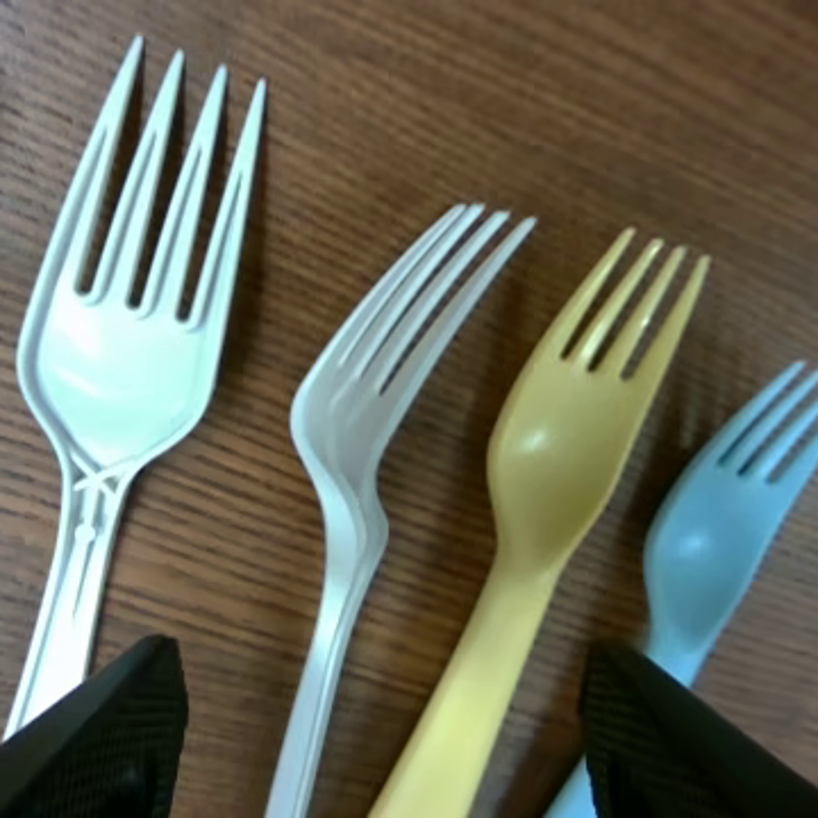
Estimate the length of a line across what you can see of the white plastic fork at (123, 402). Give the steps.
Physical span: about 2.6 cm
Edges: (19, 370), (194, 424)
Span in pixels = sqrt((194 - 19)^2 + (424 - 370)^2) = 183 px
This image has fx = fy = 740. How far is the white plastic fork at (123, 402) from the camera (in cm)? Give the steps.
Distance from the camera = focal length * physical span / span in pixels = 740 * 2.6 / 183 = 10.5 cm
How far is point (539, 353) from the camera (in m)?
0.125
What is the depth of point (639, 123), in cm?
12.5
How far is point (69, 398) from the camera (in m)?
0.110
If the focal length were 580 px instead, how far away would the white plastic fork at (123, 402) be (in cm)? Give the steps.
Distance from the camera = focal length * physical span / span in pixels = 580 * 2.6 / 183 = 8.2 cm
